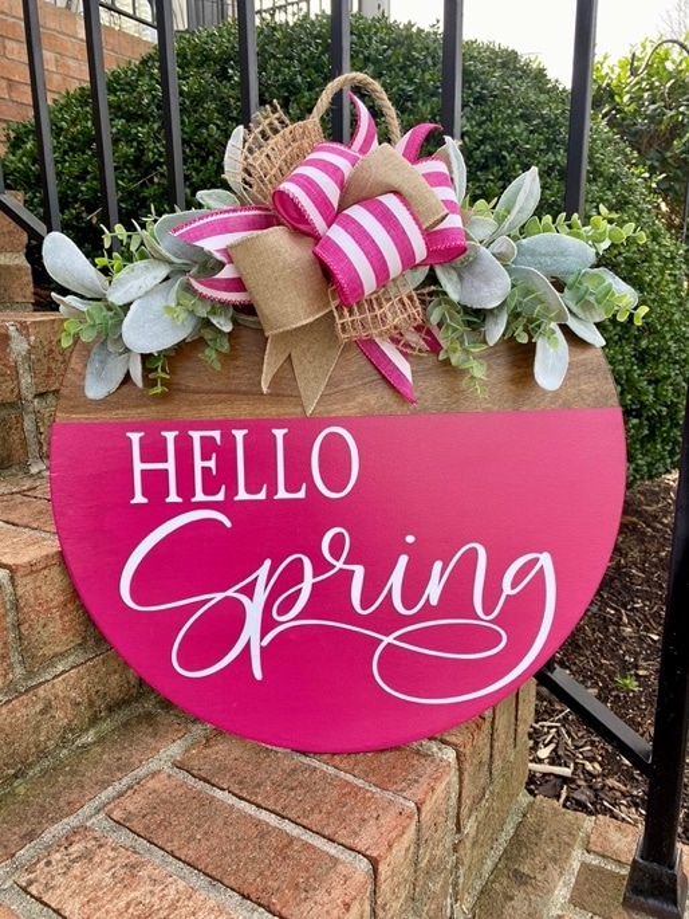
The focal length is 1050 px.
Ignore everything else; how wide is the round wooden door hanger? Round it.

45 cm

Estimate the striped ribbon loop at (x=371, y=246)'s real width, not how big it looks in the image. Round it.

6 cm

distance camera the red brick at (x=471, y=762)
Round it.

91 cm

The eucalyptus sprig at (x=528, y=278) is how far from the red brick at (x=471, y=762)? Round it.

41 cm

